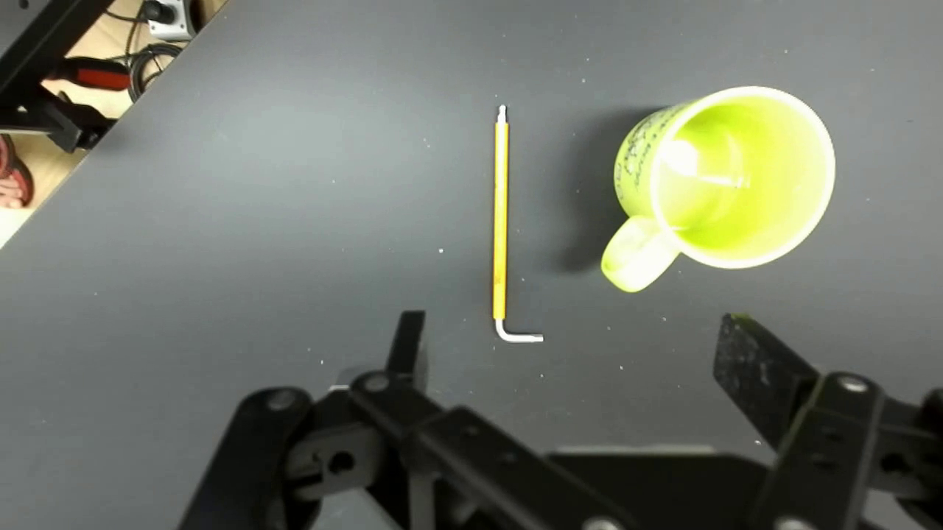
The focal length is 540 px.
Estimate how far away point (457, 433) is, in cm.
9.2
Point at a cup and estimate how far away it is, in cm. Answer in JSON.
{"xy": [725, 160], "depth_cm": 34.2}
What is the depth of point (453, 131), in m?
0.35
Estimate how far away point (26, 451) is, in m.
0.42
